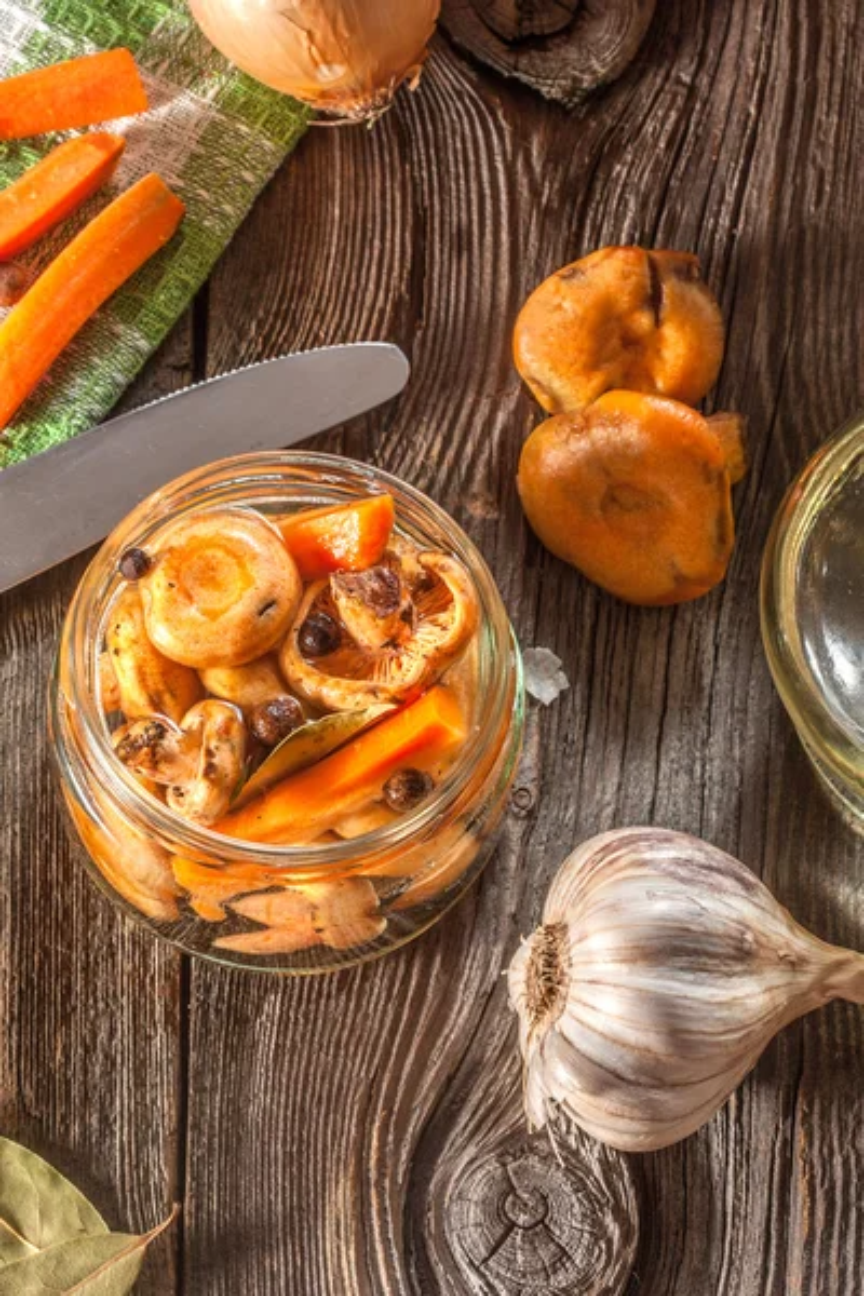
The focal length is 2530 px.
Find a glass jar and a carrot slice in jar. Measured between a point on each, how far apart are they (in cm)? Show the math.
Glass jar: at (245, 867), depth ~ 43.4 cm
Carrot slice in jar: at (340, 536), depth ~ 44.5 cm
Offset in the image plane ~ 5.9 cm
Depth offset = 44.5 - 43.4 = 1.1 cm
Straight-line distance = sqrt(offset in the image plane**2 + depth offset**2) = sqrt(5.9**2 + 1.1**2) = 6.0 cm
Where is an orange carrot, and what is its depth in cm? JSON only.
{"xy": [353, 772], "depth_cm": 43.7}
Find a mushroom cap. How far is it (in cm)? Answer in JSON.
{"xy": [631, 497], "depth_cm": 49.4}
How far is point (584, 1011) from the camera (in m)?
0.471
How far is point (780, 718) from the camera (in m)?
0.514
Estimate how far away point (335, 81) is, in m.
0.491
